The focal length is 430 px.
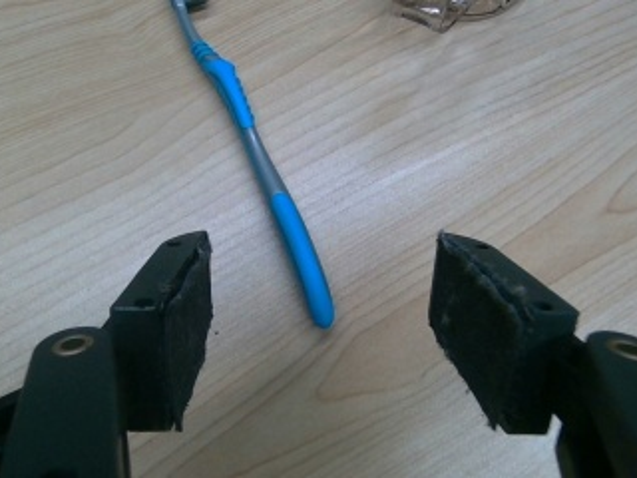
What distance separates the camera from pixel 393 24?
0.200 metres

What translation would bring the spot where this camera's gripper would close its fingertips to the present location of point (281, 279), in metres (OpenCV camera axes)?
(-0.013, 0.007, 0.039)

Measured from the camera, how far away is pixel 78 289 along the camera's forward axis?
0.147 metres

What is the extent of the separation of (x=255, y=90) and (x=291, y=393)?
123 mm

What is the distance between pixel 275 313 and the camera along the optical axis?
0.487 ft

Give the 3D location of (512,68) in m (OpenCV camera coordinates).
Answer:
(0.083, -0.074, 0.194)

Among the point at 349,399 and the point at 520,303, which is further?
the point at 349,399

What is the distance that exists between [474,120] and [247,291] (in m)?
0.116

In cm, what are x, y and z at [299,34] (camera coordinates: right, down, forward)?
(-0.9, -9.2, 19.5)

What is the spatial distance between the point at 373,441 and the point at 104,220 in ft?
0.400

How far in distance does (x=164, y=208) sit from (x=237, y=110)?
0.047 meters

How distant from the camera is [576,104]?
0.619 feet

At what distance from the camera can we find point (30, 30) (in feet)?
0.617

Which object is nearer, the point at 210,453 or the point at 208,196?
the point at 210,453

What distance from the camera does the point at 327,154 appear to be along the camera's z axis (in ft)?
0.568

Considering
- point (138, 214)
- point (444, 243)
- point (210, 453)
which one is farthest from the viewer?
point (138, 214)

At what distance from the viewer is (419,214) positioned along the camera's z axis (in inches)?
6.52

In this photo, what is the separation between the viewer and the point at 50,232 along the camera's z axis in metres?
0.153

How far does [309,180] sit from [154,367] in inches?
4.35

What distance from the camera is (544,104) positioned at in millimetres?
188

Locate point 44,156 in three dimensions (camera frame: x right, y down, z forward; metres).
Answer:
(-0.111, -0.033, 0.165)

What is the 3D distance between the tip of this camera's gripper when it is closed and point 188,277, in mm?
39

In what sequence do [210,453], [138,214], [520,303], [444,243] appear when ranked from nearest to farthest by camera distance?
[520,303] → [444,243] → [210,453] → [138,214]

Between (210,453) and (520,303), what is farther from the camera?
(210,453)

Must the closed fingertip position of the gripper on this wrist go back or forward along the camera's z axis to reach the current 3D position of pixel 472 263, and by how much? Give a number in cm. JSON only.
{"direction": "back", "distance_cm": 2.5}

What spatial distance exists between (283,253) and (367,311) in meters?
0.036

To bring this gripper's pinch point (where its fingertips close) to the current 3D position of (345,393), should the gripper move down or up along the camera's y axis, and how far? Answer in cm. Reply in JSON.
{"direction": "down", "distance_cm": 4.2}
